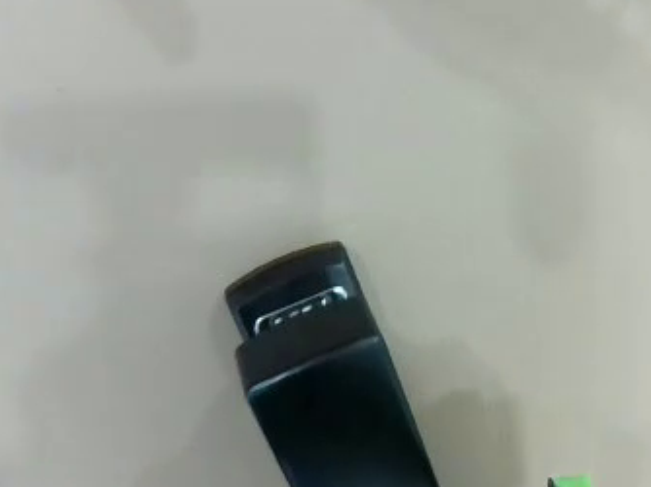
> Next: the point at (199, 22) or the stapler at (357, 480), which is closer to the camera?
the stapler at (357, 480)
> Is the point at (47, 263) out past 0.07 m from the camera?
yep
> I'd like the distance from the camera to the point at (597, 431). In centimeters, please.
19.3 cm
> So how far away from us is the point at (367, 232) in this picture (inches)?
7.1 in
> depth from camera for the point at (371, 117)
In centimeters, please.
17.8 cm
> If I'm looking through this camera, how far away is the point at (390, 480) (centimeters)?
13.1 cm
